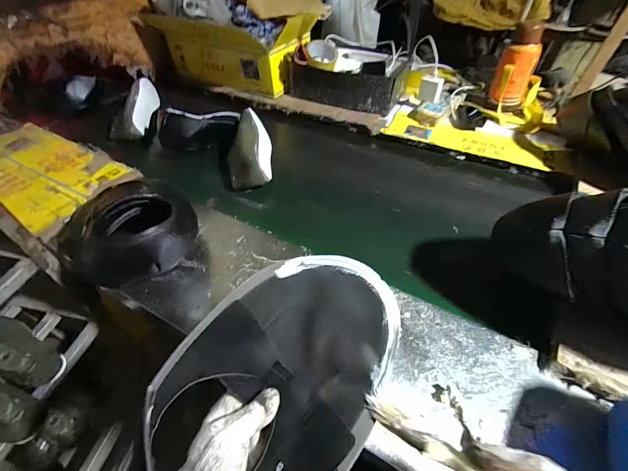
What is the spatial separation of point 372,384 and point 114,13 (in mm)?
1178

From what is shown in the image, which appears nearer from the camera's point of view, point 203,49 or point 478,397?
point 478,397

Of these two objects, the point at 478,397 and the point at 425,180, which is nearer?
the point at 478,397

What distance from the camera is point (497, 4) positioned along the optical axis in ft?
5.36

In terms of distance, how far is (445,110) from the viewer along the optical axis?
0.81m

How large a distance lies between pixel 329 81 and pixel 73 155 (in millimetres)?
676

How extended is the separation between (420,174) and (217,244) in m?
0.50

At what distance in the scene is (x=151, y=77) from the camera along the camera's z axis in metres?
1.03

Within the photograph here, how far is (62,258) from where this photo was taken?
0.51m

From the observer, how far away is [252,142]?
683mm

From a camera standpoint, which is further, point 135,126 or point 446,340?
point 135,126

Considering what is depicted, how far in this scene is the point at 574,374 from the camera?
37.0 cm

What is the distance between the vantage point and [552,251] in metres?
0.37

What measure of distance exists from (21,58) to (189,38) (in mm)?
426

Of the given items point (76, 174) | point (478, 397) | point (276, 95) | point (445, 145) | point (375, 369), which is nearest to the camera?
point (375, 369)

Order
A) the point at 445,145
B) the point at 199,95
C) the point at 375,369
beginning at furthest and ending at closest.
the point at 199,95
the point at 445,145
the point at 375,369

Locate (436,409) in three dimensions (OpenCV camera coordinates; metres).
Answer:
(0.146, 0.206, 0.354)

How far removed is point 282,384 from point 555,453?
1.000 ft

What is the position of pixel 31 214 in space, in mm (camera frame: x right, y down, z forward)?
(-520, -39, 550)

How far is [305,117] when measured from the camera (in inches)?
34.78

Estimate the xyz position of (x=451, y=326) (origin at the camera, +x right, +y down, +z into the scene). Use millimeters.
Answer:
(199, 132, 432)

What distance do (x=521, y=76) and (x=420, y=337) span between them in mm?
768

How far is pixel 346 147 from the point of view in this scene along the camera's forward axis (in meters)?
0.79
